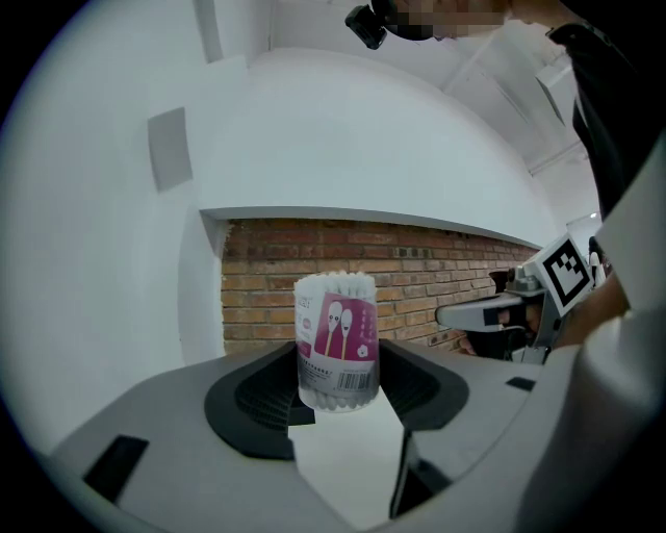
[request] Need depth of the cotton swab container at (336, 339) from the camera.
[reply] The picture puts the cotton swab container at (336, 339) at a depth of 72 mm.
[request] Judging from the image, how far is the cotton swab container at (336, 339) from the point at (278, 392)?
[reply] From the cotton swab container at (336, 339) to the point at (278, 392) it is 42 mm.
[request] camera to the point at (348, 253) distance pls
[reply] From the viewpoint of this photo, the point at (348, 253) is 608 mm away.
[request] Estimate, in the real 3D scene, the distance from the point at (250, 242) to the point at (451, 319).
[reply] The actual distance between the point at (250, 242) and the point at (451, 319) is close to 613 mm.
